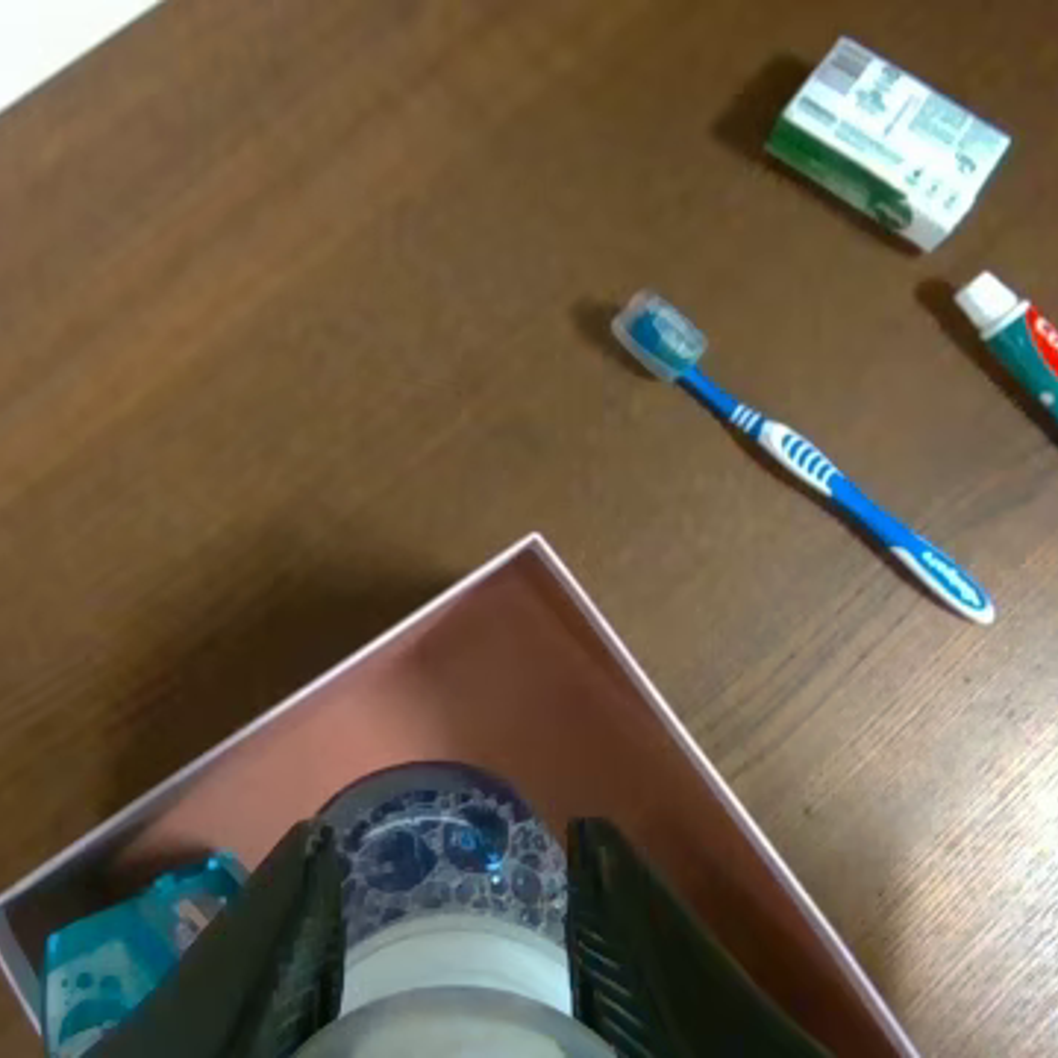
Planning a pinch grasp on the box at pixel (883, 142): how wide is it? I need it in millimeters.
59 millimeters

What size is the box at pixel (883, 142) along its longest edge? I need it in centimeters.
8.5 centimeters

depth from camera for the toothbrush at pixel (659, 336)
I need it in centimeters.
38.5 centimeters

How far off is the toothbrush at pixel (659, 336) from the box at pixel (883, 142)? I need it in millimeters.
129 millimeters

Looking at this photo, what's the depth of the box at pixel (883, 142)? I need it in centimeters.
39.7 centimeters

